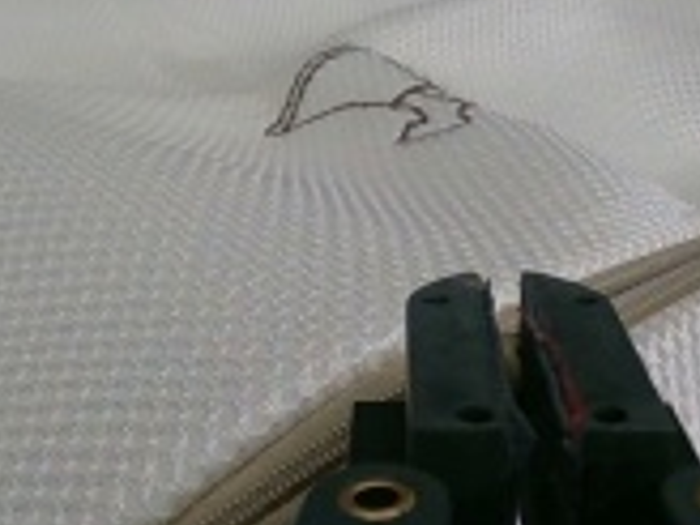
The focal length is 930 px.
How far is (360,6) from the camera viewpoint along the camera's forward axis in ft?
1.514

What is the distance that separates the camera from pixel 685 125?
35.5cm

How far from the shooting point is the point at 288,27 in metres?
0.428

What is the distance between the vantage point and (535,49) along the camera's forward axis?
0.385m

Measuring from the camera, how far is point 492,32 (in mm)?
385

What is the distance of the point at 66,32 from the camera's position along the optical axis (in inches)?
14.97

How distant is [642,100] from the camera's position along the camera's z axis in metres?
0.367
